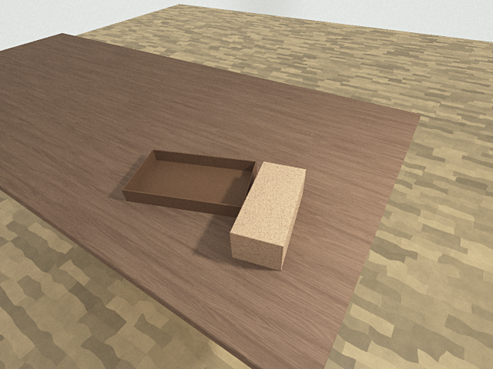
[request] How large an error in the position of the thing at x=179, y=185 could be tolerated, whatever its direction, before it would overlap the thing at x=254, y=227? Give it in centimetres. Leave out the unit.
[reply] 1.2
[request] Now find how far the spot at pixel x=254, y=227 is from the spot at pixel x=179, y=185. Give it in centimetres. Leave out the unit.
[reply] 26.2
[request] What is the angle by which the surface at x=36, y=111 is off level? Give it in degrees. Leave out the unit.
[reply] 0
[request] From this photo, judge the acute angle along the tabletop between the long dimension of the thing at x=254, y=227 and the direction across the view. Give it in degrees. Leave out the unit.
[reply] 71
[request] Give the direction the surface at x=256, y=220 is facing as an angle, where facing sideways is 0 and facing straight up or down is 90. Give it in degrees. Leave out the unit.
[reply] 90
